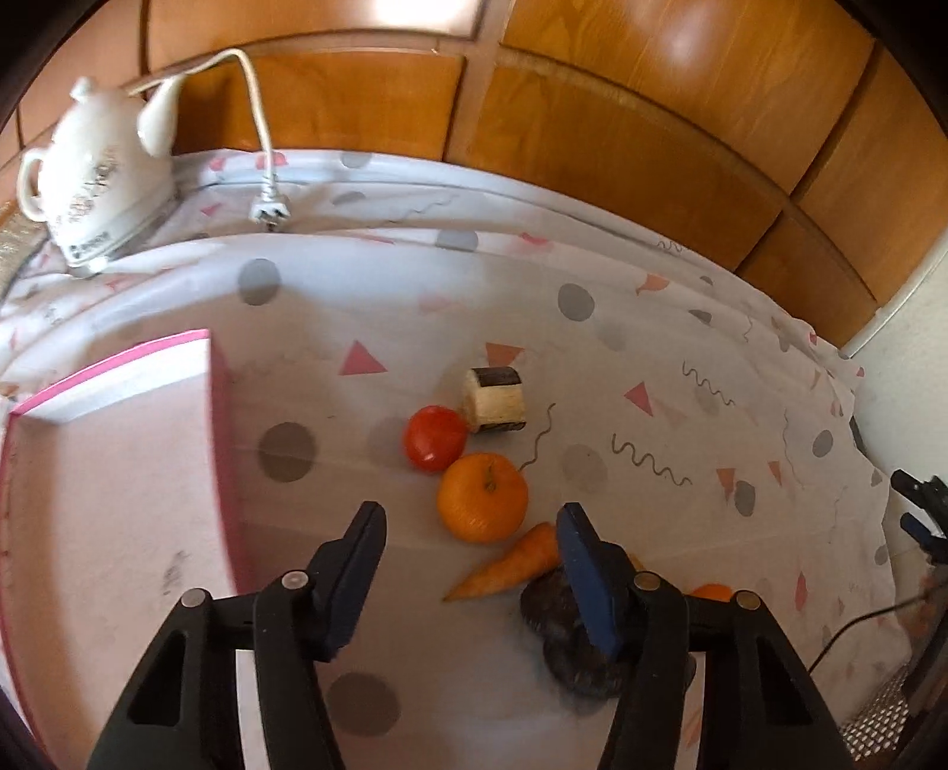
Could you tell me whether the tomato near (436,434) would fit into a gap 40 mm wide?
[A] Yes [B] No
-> A
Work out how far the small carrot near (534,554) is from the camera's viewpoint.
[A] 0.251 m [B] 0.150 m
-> B
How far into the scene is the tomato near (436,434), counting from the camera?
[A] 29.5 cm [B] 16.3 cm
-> B
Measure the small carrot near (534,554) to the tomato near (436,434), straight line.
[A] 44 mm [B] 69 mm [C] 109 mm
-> B
